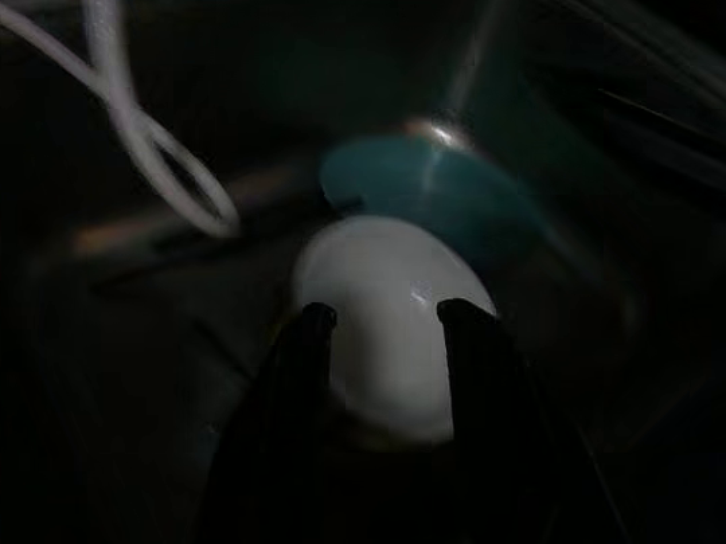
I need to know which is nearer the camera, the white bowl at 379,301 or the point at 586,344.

the white bowl at 379,301

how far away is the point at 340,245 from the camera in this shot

15.0 in

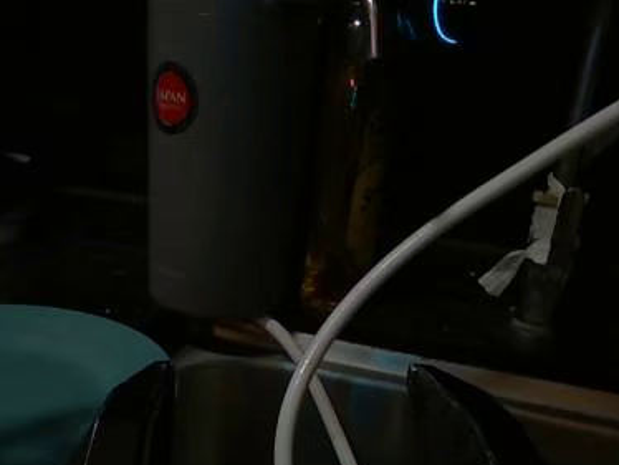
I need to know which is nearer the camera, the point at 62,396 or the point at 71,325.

the point at 62,396

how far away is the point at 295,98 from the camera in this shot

18.2 in

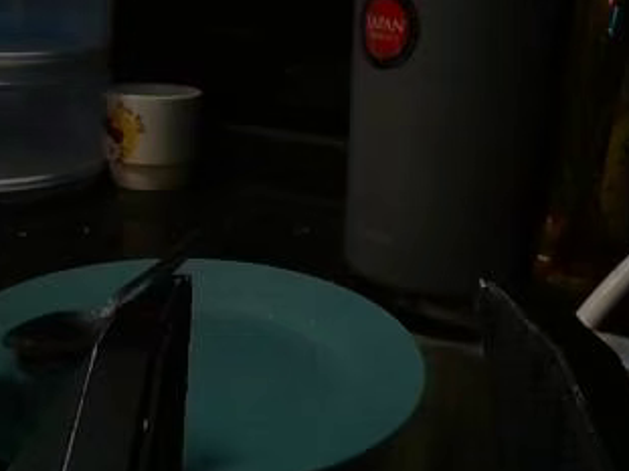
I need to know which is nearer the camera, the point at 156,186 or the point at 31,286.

the point at 31,286

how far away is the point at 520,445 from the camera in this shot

3.7 in

